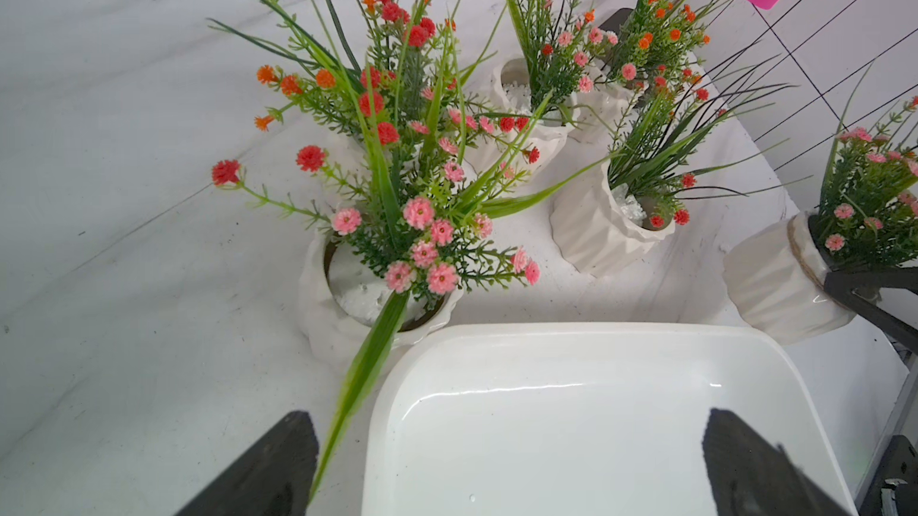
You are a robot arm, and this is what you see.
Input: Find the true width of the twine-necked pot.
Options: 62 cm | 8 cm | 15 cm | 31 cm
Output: 8 cm
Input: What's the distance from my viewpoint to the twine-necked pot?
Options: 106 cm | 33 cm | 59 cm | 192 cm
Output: 33 cm
